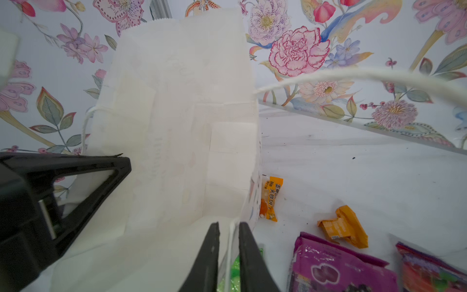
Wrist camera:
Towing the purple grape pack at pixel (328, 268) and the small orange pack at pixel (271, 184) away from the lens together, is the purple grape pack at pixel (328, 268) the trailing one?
Yes.
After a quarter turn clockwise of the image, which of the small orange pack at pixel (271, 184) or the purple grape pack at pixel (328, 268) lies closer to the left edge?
The purple grape pack.
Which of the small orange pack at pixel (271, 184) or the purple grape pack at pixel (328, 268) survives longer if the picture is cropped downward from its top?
The purple grape pack.
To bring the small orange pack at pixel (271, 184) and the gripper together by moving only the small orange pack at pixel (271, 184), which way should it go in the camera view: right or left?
Left.
